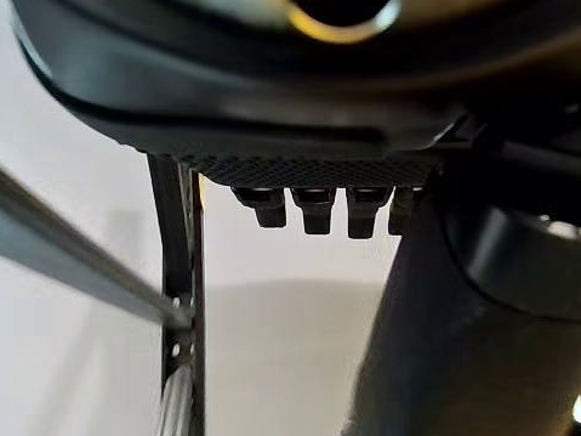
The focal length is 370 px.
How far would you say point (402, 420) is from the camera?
0.231 ft

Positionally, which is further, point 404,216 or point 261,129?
point 404,216

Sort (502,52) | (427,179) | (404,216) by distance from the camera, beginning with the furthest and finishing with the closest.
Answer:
1. (404,216)
2. (427,179)
3. (502,52)

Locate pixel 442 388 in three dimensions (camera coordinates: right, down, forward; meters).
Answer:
(0.028, 0.031, 0.062)

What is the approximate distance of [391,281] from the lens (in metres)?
0.07

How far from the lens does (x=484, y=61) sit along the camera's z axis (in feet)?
0.15

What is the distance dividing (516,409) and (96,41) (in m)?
0.09

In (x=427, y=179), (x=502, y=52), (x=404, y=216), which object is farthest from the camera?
(x=404, y=216)

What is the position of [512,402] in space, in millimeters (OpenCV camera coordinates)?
(38, 32, 57)

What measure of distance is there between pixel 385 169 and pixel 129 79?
0.05m

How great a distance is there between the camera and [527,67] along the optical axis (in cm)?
4.5

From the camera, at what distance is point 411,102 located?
0.174 feet

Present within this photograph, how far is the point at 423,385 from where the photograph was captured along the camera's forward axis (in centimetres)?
6.4

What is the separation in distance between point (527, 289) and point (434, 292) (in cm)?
1.4

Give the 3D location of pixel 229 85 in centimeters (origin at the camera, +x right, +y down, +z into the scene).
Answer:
(-0.8, -1.9, 5.7)

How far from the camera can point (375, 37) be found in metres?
0.05

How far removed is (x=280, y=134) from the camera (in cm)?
6.3

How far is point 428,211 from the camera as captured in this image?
6.3 cm

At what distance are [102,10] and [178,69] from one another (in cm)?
1.0

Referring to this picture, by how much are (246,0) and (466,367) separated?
6.4 centimetres

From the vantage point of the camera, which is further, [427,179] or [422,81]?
[427,179]
